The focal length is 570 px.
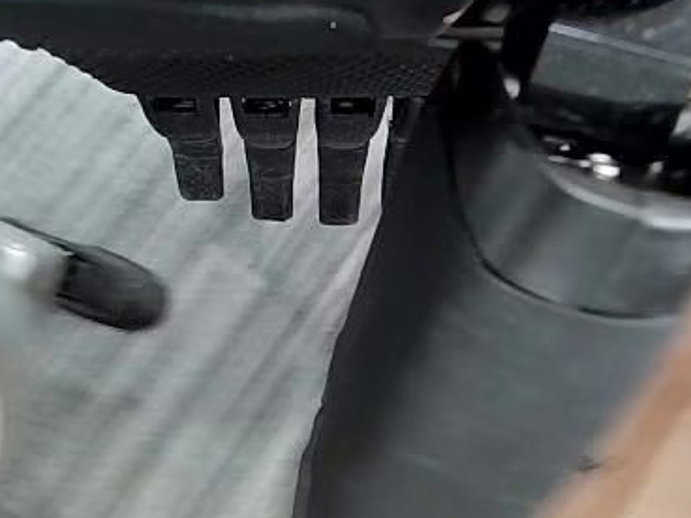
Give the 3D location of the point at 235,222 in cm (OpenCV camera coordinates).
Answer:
(-11.5, -3.9, 58.8)

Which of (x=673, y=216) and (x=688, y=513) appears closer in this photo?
(x=673, y=216)

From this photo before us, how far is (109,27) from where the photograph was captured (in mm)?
60

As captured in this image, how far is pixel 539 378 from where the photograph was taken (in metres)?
0.066

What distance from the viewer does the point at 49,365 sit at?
1.767 feet

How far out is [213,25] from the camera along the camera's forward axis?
5.9 cm

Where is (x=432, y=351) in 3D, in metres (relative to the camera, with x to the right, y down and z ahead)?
(0.010, 0.010, 0.066)

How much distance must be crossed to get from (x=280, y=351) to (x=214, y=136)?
1.642ft

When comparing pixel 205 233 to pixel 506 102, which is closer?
pixel 506 102

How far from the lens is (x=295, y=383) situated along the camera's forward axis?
627 millimetres

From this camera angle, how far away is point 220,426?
23.69 inches

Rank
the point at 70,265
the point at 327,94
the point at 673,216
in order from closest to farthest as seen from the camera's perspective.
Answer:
the point at 673,216, the point at 327,94, the point at 70,265

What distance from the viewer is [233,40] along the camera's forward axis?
63 mm

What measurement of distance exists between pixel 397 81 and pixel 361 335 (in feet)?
0.131

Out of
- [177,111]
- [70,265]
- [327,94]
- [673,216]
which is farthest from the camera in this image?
[70,265]

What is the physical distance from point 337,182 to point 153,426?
481 millimetres

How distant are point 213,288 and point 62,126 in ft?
0.703

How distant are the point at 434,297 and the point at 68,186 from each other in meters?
0.549

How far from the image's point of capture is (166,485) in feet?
1.928

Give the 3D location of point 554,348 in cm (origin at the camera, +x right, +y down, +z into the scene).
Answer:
(2.2, 0.9, 6.3)

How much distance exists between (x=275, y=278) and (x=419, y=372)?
1.791 ft

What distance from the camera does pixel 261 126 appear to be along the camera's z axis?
128 mm

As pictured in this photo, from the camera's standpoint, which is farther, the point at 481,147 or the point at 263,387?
the point at 263,387
